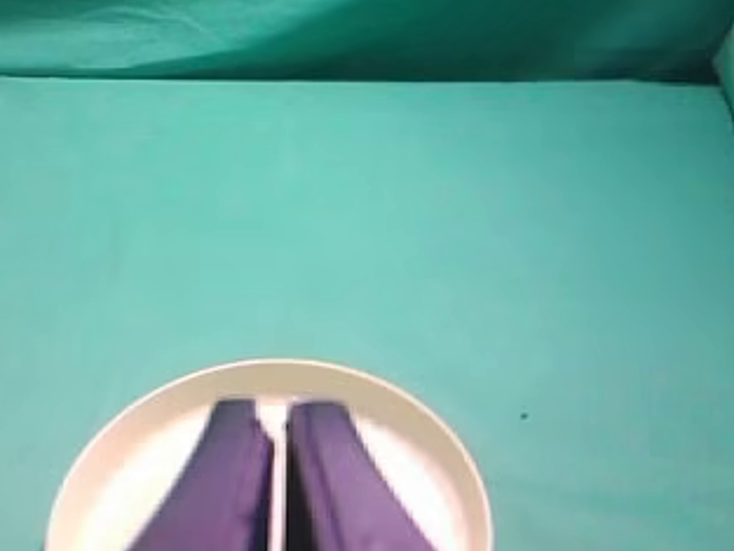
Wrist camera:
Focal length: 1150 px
[request] I need to know which is nearer the camera, pixel 667,146 or the plate at 406,463.
[reply] The plate at 406,463.
[request] Which is at less depth: pixel 505,216 or pixel 646,432?
[reply] Pixel 646,432.
[request] Please report the distance between the lens and pixel 585,284. (in inches)
[reply] About 25.3 inches.
[request] From the viewpoint of this shot, is pixel 167,324 under 10 inches away? True or false?
[reply] False.
